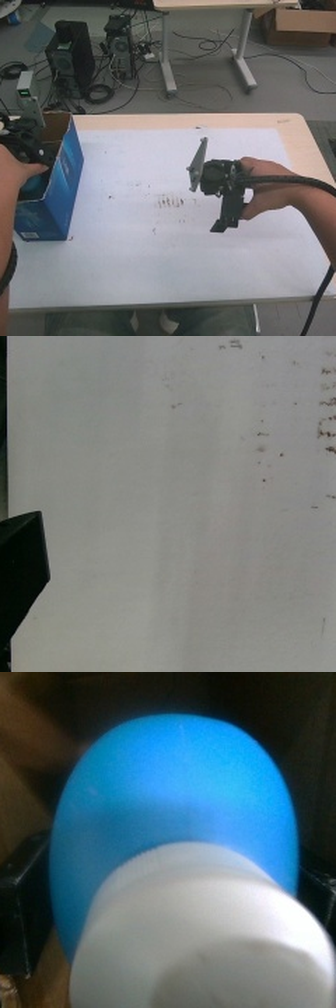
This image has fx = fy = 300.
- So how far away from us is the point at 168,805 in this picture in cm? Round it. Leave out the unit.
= 7
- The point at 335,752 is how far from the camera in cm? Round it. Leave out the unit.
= 9
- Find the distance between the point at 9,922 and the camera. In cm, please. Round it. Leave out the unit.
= 7
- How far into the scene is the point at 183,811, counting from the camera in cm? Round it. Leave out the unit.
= 7
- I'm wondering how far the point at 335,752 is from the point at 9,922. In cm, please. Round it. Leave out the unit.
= 9
